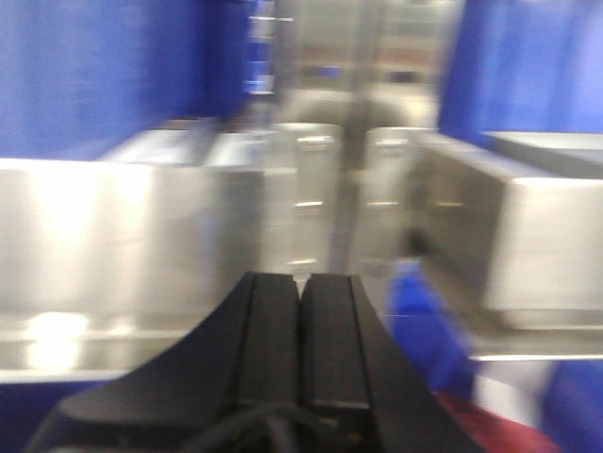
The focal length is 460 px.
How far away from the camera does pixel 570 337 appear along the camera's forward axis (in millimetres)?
254

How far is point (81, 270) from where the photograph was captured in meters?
0.22

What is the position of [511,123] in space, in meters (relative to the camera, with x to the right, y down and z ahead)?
(0.244, -0.091, 0.519)

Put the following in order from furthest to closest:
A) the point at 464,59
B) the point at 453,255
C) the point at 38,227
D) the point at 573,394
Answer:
the point at 573,394 → the point at 464,59 → the point at 453,255 → the point at 38,227

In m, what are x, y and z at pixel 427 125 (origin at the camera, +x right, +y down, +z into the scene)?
(0.096, -0.057, 0.329)

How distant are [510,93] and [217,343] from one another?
512 millimetres

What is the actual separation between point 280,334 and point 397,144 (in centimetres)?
25.7

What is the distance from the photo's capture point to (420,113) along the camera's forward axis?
325 mm

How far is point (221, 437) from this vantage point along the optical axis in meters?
0.06

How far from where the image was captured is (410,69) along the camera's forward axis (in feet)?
1.02

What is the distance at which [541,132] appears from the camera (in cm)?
50.0

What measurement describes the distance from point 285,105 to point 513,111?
32.7 cm

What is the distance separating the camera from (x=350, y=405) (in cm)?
7.5

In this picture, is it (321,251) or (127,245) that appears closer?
(127,245)

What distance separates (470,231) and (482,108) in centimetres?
28.1

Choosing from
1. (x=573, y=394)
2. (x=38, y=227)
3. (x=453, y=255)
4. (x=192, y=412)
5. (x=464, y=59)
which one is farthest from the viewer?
(x=573, y=394)

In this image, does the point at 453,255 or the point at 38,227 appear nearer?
the point at 38,227

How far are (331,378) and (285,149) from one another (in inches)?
9.23

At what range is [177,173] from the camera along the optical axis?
0.22m

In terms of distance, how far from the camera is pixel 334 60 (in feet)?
0.98

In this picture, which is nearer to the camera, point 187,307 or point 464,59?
point 187,307

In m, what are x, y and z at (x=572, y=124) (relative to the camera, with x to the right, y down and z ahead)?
(0.317, -0.092, 0.527)

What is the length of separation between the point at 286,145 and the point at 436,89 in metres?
0.11
